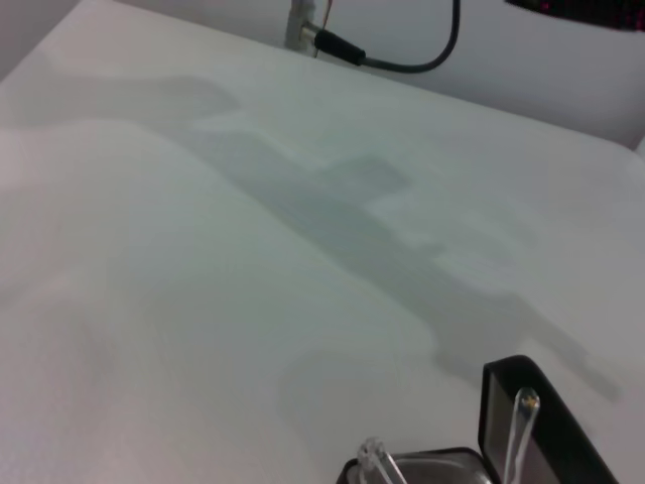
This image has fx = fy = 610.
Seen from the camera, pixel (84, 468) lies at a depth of 21.5 centimeters.
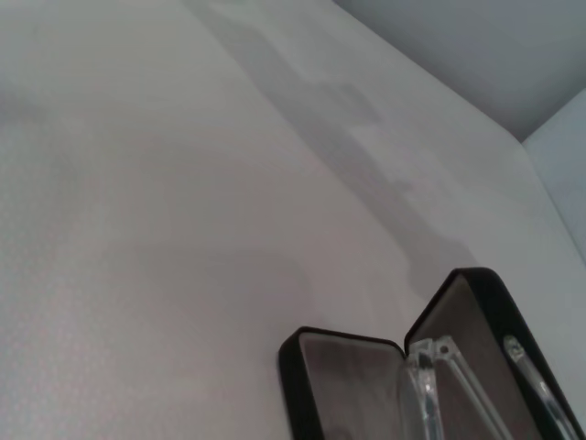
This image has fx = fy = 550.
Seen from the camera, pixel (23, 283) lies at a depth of 17.8 centimeters.
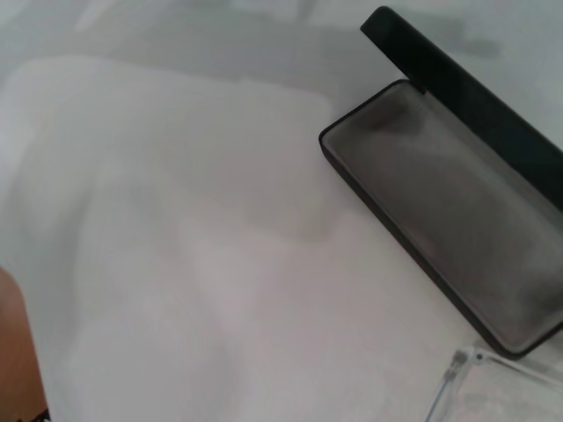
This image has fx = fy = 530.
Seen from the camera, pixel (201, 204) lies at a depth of 33.0 centimeters.
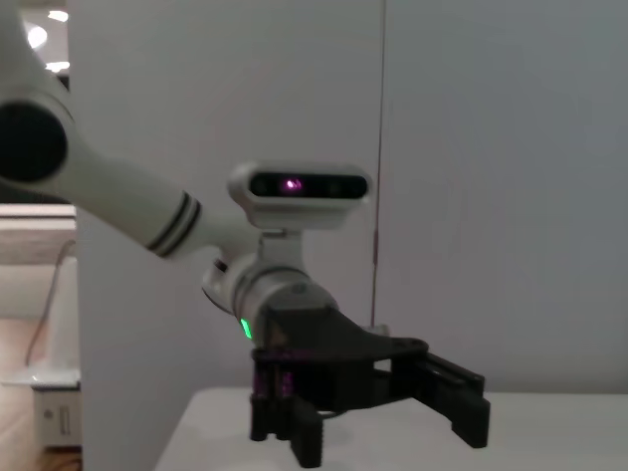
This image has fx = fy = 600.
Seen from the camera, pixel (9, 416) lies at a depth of 185.6 centimeters.
